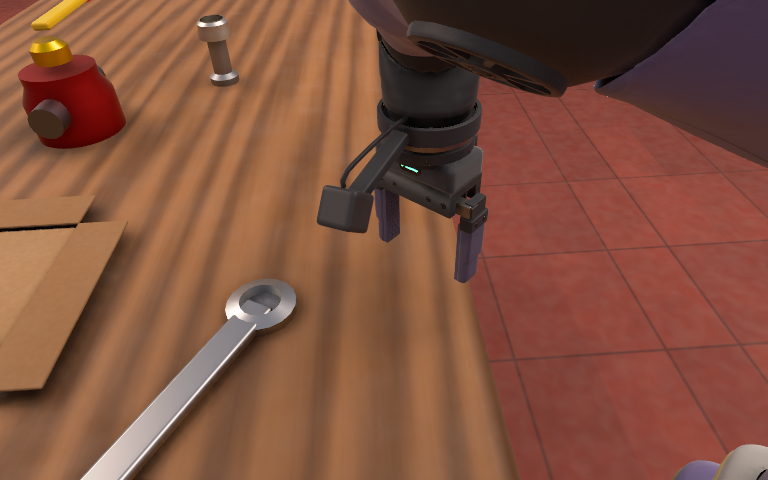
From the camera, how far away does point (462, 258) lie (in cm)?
39.1

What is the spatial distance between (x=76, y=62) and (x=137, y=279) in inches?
14.60

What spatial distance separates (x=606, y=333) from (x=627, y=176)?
0.876m

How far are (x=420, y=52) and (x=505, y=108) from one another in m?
2.505

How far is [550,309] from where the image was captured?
5.177ft

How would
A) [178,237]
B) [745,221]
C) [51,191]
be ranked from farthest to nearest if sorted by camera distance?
[745,221], [51,191], [178,237]

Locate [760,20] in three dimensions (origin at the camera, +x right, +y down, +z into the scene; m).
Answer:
(0.058, -0.034, 0.081)

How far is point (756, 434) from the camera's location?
1253 millimetres

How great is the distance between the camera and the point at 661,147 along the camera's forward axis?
2280 mm

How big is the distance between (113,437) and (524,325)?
4.321 ft

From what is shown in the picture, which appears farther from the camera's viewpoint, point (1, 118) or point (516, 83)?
point (1, 118)

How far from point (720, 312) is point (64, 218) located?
167.7 centimetres

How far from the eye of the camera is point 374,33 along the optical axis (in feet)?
3.246

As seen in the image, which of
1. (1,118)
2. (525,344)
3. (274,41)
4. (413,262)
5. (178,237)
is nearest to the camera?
(413,262)

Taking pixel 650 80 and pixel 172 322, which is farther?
pixel 172 322

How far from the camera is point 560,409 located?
1.320 m

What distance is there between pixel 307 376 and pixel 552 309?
131.1cm

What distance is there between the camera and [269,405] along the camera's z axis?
1.248ft

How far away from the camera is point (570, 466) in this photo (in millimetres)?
1207

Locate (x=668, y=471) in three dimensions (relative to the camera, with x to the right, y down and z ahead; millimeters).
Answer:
(644, 524, 1191)

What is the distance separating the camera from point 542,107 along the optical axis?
102.63 inches

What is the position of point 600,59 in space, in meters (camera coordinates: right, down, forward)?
(0.038, -0.032, 0.093)
